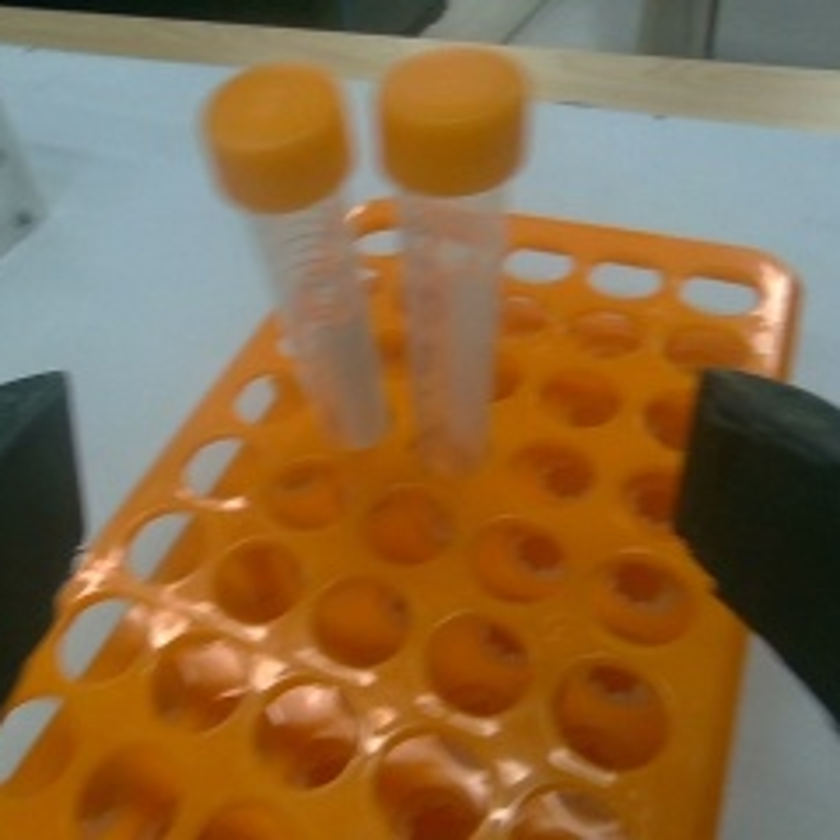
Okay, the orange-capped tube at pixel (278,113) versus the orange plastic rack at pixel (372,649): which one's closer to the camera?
orange-capped tube
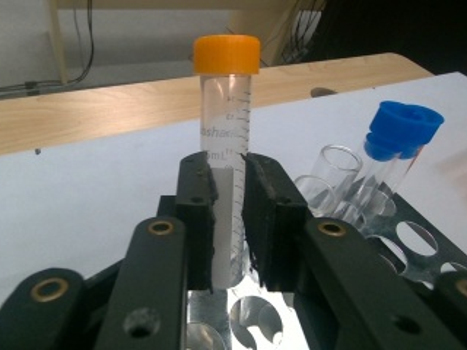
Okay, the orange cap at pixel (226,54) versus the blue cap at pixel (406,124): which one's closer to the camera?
orange cap
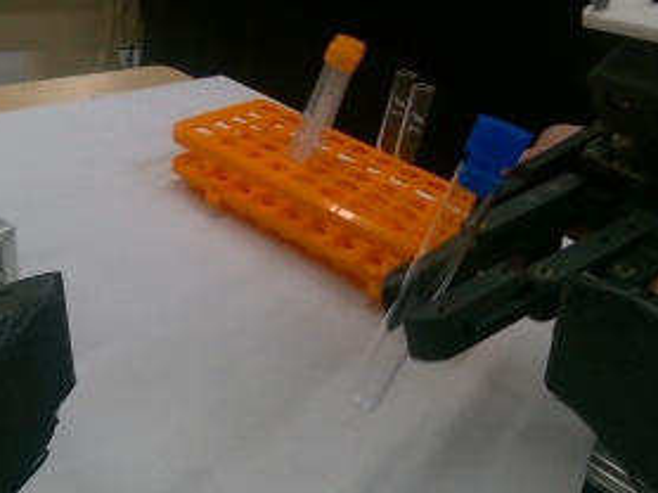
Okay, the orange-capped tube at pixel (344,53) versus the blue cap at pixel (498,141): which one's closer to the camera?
blue cap
